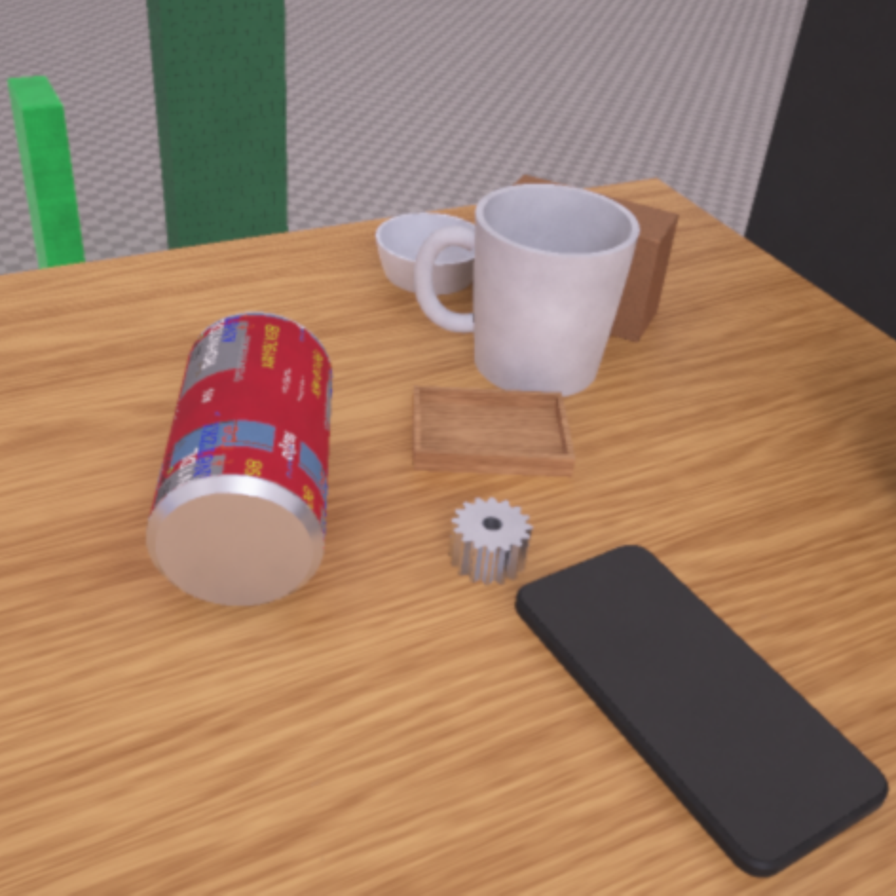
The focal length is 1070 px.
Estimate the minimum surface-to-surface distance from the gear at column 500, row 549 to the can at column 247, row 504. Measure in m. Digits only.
0.053
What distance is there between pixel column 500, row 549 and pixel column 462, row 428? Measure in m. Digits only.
0.103
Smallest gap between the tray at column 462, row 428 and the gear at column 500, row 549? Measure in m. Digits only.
0.040
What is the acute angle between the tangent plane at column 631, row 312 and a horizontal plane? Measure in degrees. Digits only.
90
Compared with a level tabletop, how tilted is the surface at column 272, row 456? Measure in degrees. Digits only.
24
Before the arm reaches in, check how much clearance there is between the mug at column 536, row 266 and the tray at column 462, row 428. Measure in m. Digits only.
0.009
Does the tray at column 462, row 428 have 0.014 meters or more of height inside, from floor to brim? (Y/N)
N.
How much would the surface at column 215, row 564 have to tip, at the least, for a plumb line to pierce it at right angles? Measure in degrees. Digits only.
90
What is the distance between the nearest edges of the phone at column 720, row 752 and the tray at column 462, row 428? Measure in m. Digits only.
0.055
